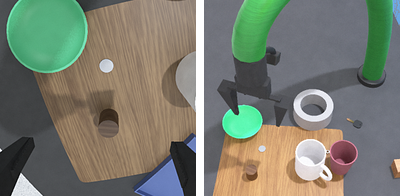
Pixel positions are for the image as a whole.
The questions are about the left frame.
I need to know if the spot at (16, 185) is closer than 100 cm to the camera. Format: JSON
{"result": false}
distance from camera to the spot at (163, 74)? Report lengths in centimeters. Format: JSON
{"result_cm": 28.4}
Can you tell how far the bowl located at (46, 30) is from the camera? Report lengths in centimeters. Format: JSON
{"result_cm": 26.7}
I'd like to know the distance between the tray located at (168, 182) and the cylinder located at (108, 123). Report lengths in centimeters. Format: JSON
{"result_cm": 20.0}
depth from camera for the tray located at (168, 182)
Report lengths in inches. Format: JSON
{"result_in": 14.4}
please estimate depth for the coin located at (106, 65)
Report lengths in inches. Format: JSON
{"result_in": 11.2}
